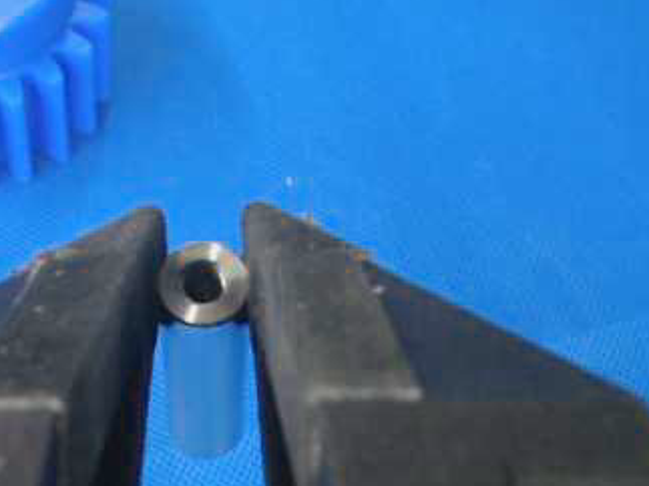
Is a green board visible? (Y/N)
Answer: N
How far is the shaft at [203, 368] from me, looking through this camera (cm)?
Answer: approximately 14.4 centimeters
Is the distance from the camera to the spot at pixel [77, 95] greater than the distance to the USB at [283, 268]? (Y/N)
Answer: I can't see the USB here.
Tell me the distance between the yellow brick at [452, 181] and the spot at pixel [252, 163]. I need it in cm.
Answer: I can't see the yellow brick here.
How far away does the spot at pixel [340, 362] sit from the point where this was shot (cm)?
Answer: approximately 10.4 centimeters
